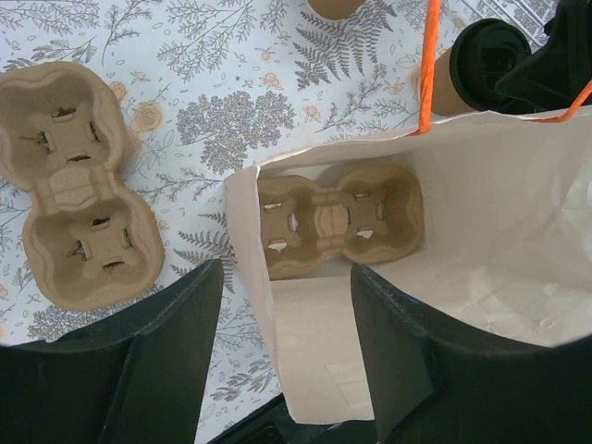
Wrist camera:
To approach the brown cardboard cup carrier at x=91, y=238 from the side away from the black lid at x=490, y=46, do I come in from the left or right, in the camera view?

left

If y increases upward from the bottom of the image, is the y of the brown cardboard cup carrier minus the y of the black lid negative or positive?

negative

Working left-to-right across the frame, which of the brown cardboard cup carrier and the black lid gets handled last, the brown cardboard cup carrier or the black lid?

the black lid

If the gripper ignored the item closer to the image's bottom edge, which of the brown cardboard cup carrier or the black lid would it pick?

the black lid

